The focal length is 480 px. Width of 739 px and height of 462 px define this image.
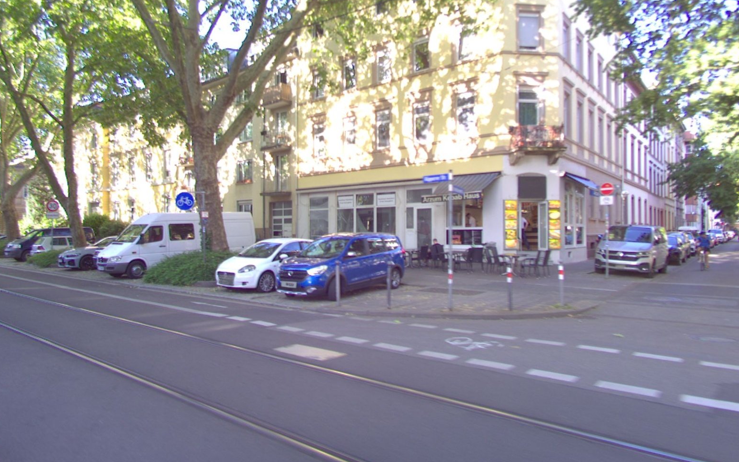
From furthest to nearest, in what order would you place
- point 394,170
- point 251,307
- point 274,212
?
point 274,212 > point 394,170 > point 251,307

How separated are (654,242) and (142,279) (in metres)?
19.0

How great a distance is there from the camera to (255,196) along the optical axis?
105 feet

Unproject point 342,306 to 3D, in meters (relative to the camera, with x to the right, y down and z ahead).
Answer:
(-0.69, 1.85, 12.02)

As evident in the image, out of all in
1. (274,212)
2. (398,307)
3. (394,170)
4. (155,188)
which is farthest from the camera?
(155,188)

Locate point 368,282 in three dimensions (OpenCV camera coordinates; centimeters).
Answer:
(-5, 135, 1297)

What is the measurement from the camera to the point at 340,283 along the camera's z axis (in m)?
12.2

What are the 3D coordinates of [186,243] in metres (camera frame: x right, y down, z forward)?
(-8.10, 0.53, 20.52)

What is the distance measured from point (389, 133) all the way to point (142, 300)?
16.2 meters

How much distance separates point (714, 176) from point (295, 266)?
40.8 meters

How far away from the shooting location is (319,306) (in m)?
11.7

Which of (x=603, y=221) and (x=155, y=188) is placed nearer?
(x=603, y=221)

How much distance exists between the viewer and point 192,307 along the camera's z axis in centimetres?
1110

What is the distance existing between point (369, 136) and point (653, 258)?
567 inches

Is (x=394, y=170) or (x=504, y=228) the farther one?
(x=394, y=170)

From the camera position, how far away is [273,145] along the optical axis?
30.9 metres

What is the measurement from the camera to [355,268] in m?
12.5

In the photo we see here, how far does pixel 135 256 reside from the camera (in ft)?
55.7

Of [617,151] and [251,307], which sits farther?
[617,151]

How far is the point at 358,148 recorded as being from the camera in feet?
86.8

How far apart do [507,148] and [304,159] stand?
41.8ft

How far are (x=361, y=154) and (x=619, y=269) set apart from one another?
1387 cm

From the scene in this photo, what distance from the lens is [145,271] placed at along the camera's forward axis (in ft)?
56.6
